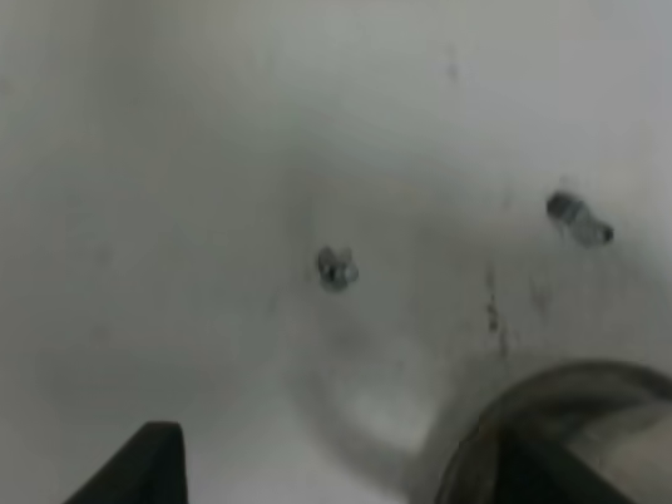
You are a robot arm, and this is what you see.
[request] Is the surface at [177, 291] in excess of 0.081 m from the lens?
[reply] Yes.
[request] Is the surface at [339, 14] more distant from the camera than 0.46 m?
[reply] No.
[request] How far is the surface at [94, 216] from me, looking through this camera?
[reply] About 0.18 m.
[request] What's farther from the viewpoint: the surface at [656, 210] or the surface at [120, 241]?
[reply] The surface at [656, 210].
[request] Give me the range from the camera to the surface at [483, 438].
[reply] About 0.20 m.
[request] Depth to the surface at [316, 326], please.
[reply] About 0.19 m.
